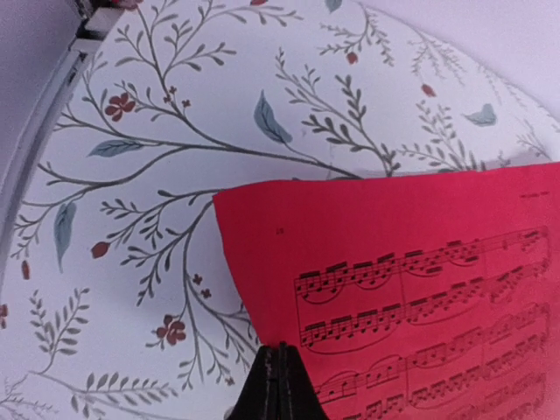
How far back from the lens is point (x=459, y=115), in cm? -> 13.4 cm
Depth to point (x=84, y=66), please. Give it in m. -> 0.146 m
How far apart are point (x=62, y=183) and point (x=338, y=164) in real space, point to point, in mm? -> 132 mm
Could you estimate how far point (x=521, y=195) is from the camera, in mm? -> 125 mm
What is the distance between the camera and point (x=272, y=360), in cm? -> 8.5 cm
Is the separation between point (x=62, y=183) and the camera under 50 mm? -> no
